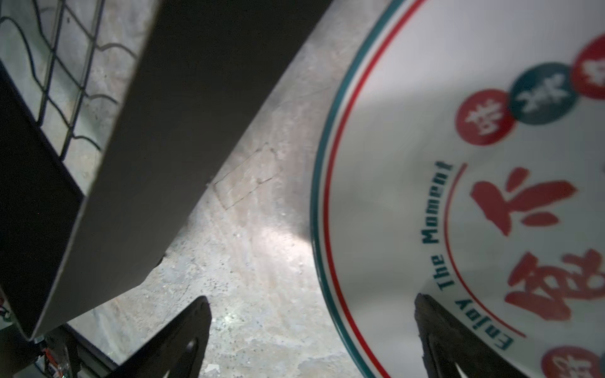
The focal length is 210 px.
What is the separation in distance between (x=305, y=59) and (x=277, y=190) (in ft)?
0.219

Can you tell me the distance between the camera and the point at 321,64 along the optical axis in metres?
0.104

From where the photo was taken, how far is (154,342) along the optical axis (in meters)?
0.064

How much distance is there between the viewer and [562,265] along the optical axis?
0.256 feet

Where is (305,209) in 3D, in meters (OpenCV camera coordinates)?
(-0.003, 0.012, 0.121)

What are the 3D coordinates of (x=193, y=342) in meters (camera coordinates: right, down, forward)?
(-0.043, 0.054, 0.078)

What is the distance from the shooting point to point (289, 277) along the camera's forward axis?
0.133 metres

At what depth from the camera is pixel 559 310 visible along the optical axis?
0.080 metres

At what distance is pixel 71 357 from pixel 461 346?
0.462 metres

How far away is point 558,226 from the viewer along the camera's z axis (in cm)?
7.7

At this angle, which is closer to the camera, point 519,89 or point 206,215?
point 519,89

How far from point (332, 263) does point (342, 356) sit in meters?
0.063

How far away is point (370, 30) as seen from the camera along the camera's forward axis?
0.085 meters

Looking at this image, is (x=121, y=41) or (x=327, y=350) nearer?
(x=327, y=350)

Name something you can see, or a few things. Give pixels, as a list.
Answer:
- red-lettered plate (409, 157)

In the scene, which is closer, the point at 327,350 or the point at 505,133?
the point at 505,133

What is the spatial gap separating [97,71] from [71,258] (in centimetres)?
17.1

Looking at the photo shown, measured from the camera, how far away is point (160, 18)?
0.150ft
